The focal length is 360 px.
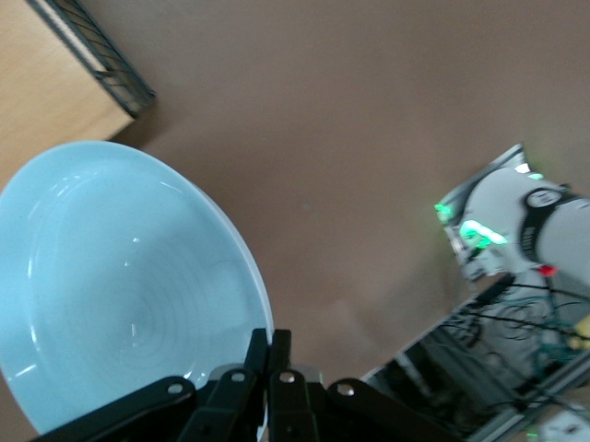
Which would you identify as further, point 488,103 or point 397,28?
point 488,103

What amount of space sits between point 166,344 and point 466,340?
752 mm

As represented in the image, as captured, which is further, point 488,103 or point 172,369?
point 488,103

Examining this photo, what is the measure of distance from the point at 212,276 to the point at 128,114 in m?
0.200

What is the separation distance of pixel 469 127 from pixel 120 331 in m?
0.603

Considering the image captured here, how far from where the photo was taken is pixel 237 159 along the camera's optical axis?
50.4 centimetres

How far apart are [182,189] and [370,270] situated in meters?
0.536

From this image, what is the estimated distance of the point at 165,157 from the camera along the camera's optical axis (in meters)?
0.474

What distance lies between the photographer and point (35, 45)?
266mm

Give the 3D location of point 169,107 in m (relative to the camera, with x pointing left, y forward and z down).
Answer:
(0.163, 0.452, -0.147)

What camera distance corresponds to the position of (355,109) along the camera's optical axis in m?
0.527

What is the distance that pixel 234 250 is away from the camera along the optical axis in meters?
0.161

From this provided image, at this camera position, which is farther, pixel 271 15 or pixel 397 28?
pixel 397 28

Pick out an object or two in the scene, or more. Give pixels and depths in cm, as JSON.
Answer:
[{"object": "plate", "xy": [120, 276], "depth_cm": 19.1}]

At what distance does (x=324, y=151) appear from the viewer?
0.538 meters

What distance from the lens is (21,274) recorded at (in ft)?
0.619

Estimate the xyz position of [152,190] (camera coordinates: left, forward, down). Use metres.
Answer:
(0.069, 0.170, -0.015)

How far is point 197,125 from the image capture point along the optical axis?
1.544 ft
